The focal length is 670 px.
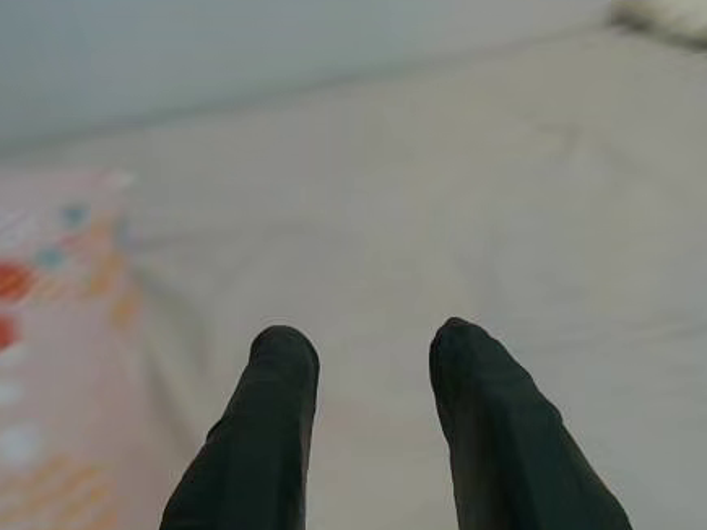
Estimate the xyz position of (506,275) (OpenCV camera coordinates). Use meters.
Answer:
(0.122, 0.009, 0.546)

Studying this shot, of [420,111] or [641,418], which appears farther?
[420,111]

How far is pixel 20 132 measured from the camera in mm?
774

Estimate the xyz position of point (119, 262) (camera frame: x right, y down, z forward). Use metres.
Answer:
(-0.163, -0.002, 0.449)

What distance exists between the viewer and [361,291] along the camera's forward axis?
0.533m

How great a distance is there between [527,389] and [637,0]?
1.062 metres

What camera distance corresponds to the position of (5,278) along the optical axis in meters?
0.352

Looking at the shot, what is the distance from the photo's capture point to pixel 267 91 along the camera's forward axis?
0.870m

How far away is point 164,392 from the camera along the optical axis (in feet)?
1.481

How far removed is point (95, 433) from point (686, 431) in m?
0.347

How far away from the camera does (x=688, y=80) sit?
85.6 cm

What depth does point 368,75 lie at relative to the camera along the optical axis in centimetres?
90.9

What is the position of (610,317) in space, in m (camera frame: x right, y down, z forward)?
(0.188, 0.039, 0.502)

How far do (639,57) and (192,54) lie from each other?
585 mm

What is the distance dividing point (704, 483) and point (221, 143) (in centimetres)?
58.5

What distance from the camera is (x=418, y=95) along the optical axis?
0.851 m

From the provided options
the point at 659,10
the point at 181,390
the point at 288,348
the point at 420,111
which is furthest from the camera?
the point at 659,10

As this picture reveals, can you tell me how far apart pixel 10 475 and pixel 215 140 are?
570mm

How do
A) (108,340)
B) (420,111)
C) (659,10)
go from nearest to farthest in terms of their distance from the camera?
(108,340) < (420,111) < (659,10)

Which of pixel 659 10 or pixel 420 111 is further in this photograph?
pixel 659 10

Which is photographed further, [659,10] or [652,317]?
[659,10]

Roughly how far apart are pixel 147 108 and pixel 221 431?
32.09 inches

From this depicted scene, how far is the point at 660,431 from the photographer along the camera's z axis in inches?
16.50
